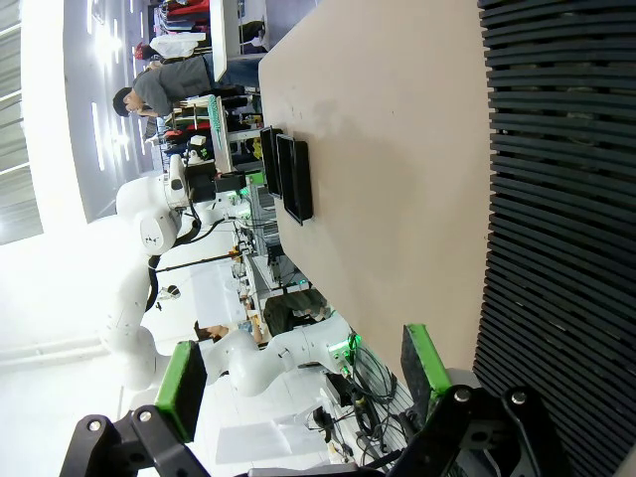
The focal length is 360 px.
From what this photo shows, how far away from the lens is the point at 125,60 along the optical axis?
5.421m

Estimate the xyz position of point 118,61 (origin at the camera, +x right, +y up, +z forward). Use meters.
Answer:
(-3.495, 3.205, 4.976)

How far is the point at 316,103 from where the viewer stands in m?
0.614

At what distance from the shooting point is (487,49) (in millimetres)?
239

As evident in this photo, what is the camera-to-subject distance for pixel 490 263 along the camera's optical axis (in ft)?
0.897

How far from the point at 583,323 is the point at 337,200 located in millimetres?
472

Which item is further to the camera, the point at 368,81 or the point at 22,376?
the point at 22,376

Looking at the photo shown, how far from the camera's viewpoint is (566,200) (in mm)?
191

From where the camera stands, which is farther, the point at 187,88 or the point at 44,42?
the point at 44,42

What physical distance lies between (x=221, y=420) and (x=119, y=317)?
8.730 ft

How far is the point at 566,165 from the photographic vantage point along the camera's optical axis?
19.1 cm

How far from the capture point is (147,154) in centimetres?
623.0

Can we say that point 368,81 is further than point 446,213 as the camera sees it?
Yes

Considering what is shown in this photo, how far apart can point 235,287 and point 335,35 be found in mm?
2513

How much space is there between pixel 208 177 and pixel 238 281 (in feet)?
7.166

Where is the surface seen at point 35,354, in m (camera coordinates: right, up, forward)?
(-3.895, -1.483, 3.652)

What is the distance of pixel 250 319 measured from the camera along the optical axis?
276.9cm

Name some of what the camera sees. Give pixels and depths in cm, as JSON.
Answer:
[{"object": "ribbed rack", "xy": [561, 199], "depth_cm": 19.4}]
